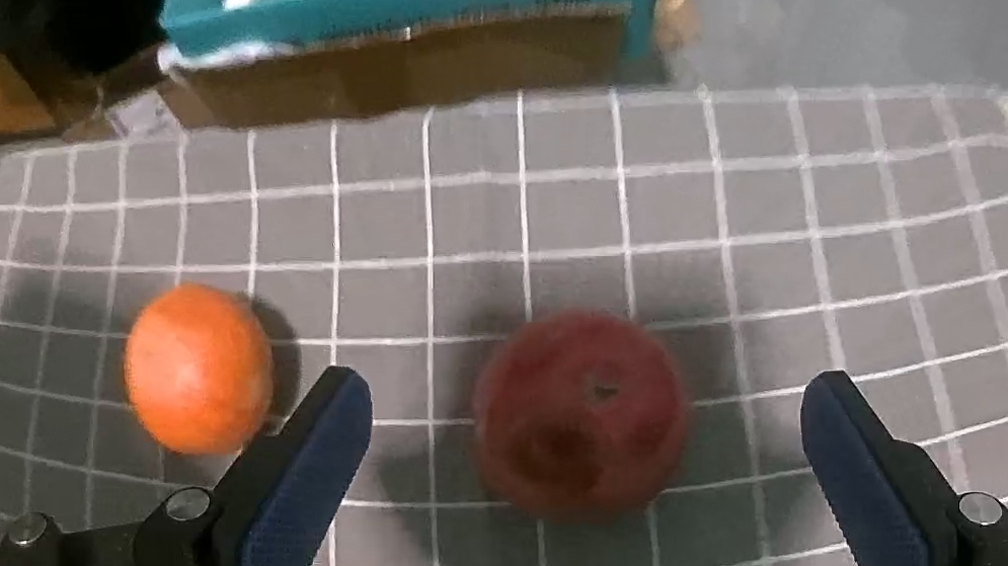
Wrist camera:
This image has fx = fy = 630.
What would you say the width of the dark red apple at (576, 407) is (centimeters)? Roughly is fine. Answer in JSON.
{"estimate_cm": 6}
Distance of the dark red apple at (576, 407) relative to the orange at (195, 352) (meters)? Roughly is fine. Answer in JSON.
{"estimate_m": 0.13}
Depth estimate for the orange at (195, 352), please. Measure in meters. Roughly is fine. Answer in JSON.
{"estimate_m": 0.18}
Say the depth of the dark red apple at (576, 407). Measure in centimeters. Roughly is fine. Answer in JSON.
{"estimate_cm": 17}
